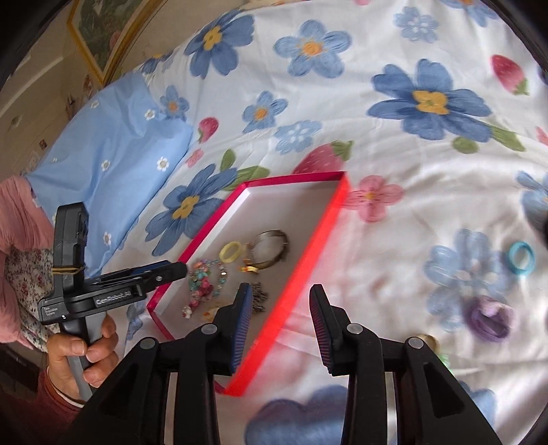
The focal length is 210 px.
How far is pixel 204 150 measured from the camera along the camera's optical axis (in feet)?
2.020

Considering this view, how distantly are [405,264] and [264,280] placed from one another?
15.5 centimetres

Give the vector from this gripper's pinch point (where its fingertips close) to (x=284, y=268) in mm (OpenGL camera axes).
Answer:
(6, -2, -108)

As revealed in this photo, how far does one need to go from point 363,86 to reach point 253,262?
17.92 inches

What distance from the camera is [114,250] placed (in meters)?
0.527

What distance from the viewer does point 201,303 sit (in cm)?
25.9

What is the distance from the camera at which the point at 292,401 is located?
0.431 ft

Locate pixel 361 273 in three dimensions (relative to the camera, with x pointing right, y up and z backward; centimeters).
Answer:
(8.1, -3.8, -19.3)

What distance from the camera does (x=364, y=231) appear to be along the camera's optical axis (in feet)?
0.734

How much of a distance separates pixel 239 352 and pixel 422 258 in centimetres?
18.4

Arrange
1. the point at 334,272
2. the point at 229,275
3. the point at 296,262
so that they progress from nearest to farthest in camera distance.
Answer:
the point at 334,272, the point at 296,262, the point at 229,275

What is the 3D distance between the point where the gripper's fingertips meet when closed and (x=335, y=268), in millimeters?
100

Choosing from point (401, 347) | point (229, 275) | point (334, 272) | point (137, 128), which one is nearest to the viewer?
point (401, 347)

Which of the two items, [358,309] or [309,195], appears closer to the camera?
[358,309]

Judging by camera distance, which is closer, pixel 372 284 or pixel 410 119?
pixel 372 284

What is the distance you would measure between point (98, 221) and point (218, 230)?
1.769ft

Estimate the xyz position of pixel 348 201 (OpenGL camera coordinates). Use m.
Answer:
(0.093, 0.043, -0.264)

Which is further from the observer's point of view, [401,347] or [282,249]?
[282,249]

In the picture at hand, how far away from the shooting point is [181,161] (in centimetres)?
67.3

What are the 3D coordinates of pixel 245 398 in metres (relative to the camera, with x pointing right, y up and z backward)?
(-0.029, -0.147, -0.145)

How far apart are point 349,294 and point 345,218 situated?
0.100 meters

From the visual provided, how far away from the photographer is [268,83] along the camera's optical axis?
46.0 centimetres

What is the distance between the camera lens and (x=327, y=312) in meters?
0.090

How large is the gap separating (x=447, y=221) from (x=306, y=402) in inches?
8.76

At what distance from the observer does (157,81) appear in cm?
57.5

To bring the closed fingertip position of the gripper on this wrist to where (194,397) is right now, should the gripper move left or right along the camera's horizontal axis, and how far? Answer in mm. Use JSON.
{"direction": "left", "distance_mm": 25}

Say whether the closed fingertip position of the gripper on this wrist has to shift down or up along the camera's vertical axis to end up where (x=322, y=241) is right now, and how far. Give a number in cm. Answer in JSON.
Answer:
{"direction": "up", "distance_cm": 2.9}
